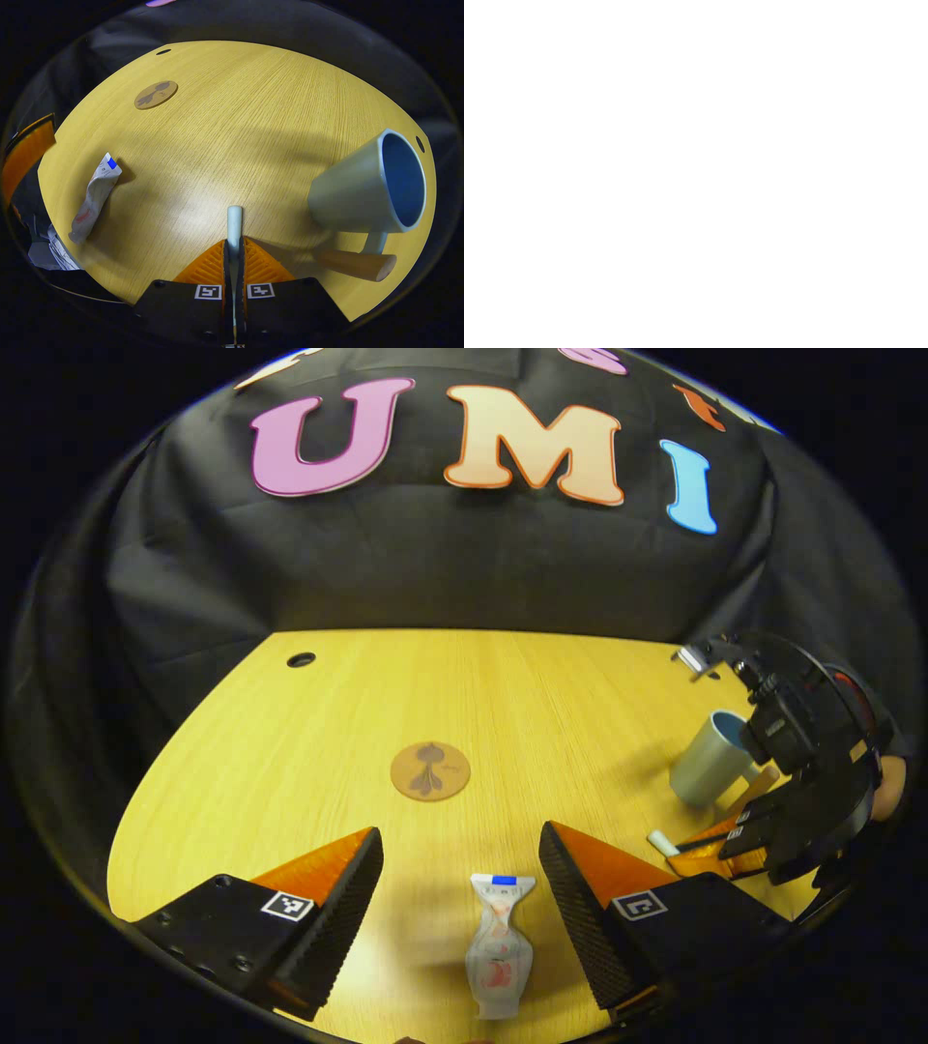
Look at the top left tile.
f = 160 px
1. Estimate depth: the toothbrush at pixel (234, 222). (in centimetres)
14.2 cm or so.
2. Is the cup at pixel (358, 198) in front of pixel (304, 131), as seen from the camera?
Yes.
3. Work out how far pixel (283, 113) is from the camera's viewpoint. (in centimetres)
Looks like 19.1 cm.
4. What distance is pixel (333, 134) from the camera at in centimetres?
The depth is 17.7 cm.
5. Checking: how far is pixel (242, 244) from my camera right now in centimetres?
It's roughly 12.4 cm from the lens.
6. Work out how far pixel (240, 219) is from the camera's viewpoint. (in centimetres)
14.6 cm from the camera.
